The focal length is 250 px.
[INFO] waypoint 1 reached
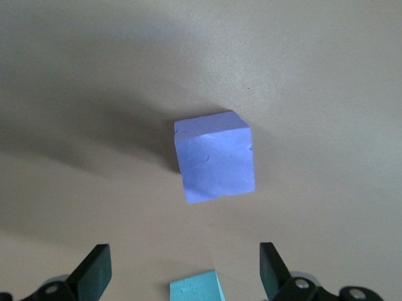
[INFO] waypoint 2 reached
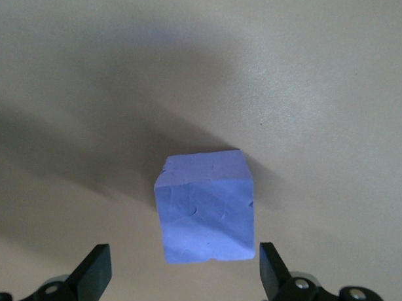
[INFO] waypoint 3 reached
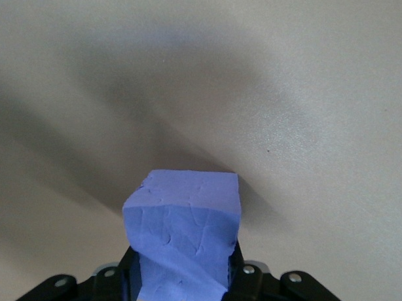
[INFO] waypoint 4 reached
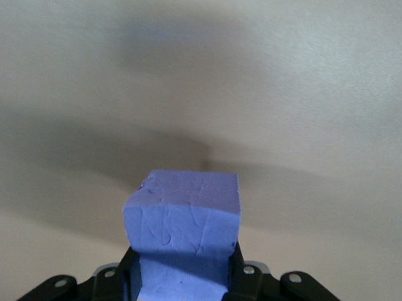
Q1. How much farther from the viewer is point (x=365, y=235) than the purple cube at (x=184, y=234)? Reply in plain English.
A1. About 10.8 centimetres further away.

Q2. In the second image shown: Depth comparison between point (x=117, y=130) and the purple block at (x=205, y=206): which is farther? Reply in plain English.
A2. Point (x=117, y=130) is more distant.

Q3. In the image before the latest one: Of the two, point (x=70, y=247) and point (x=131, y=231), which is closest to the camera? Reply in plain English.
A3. It's point (x=131, y=231).

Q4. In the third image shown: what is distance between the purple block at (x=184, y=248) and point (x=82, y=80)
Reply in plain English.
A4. ~12.5 centimetres

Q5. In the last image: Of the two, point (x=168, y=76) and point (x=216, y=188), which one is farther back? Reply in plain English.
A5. Point (x=168, y=76), by depth.

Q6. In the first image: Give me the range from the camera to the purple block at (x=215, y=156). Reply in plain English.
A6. It's roughly 20.5 centimetres from the lens.

